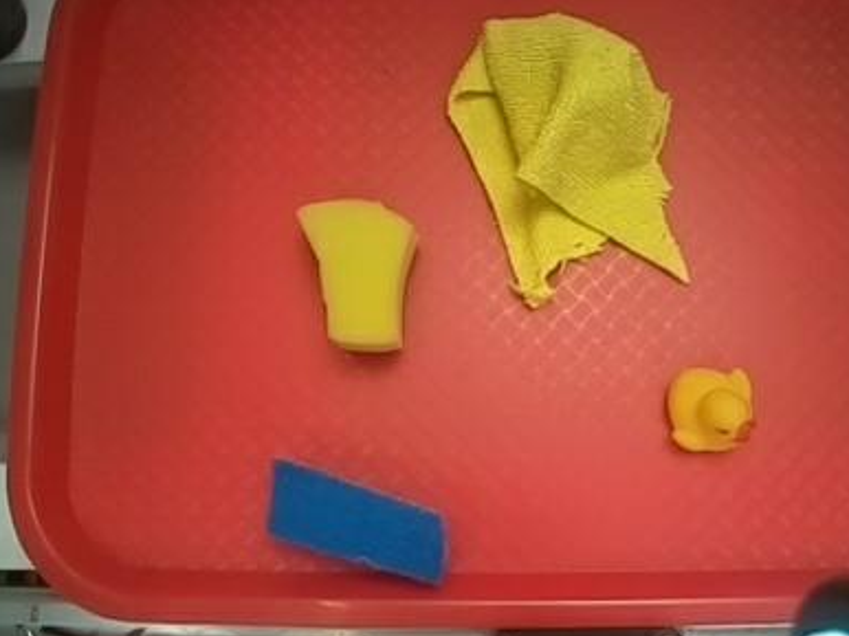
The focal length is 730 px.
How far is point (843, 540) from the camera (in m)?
0.286
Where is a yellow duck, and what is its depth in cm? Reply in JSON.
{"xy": [709, 412], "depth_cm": 26.6}
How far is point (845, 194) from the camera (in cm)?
30.1
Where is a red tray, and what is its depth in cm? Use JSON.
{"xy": [93, 251], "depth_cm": 29.3}
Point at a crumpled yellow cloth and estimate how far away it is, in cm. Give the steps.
Location: (568, 141)
Edges: (544, 16), (583, 257)
Apparent size = √((583 - 544)² + (257 - 16)²) = 244 px
True size ≈ 9.6 cm
Depth = focal length · true size / apparent size = 730 · 9.6 / 244 = 28.7 cm
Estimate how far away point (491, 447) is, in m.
0.287
